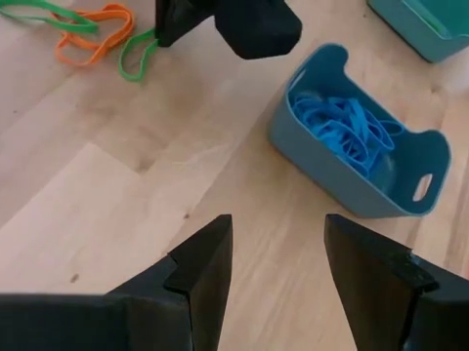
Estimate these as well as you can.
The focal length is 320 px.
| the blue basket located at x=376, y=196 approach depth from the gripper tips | 0.129 metres |
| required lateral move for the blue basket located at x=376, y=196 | Right |
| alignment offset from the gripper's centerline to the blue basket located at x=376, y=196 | Right by 0.087 metres and down by 0.041 metres |
